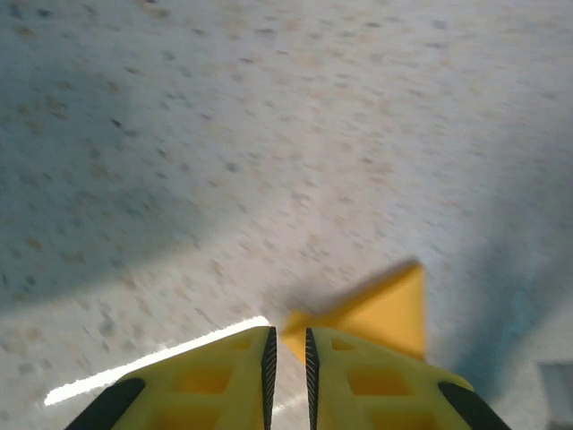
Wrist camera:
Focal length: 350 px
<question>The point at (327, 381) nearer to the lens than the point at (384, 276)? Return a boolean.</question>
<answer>True</answer>
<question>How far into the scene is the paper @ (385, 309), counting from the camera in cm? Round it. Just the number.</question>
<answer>17</answer>
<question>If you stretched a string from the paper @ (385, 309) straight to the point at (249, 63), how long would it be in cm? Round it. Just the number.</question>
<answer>13</answer>
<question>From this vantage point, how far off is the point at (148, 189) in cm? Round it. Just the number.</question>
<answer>10</answer>
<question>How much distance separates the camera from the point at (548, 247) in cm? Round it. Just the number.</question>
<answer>25</answer>
